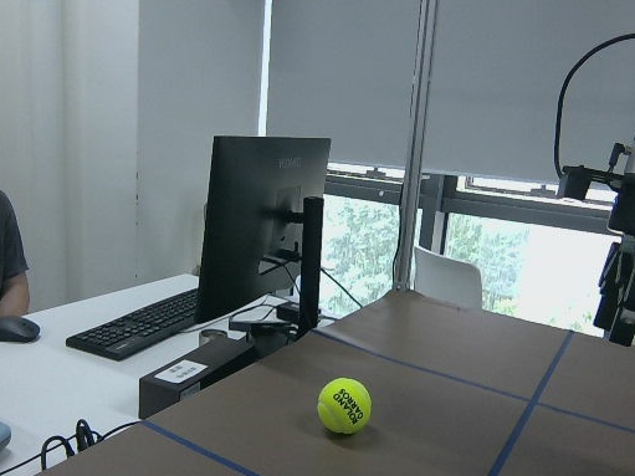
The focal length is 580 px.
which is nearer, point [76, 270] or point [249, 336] point [249, 336]
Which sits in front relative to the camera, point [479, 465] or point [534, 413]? point [479, 465]
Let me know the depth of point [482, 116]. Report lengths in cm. around 246.0 centimeters
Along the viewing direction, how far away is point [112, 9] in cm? around 220.6 centimeters
